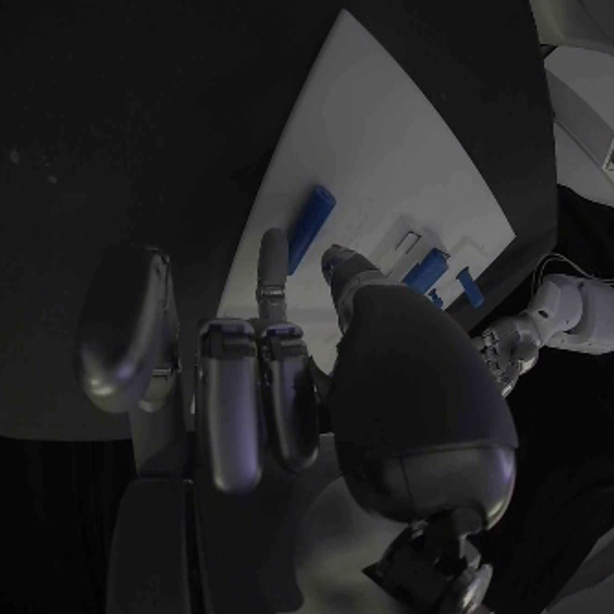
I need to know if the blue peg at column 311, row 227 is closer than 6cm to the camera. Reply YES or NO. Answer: NO
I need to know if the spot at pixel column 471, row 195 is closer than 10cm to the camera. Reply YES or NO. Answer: NO
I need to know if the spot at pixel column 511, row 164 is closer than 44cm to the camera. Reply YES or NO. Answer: YES
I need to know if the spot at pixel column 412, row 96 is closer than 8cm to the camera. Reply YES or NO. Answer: NO
